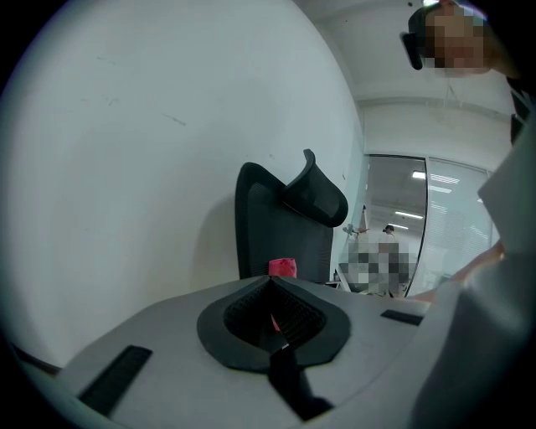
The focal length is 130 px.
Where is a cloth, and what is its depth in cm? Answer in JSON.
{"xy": [282, 267], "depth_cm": 25.7}
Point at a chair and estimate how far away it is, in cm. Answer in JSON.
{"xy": [280, 230], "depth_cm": 33.1}
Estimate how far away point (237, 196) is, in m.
0.226
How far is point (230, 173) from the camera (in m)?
0.306
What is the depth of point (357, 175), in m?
1.238
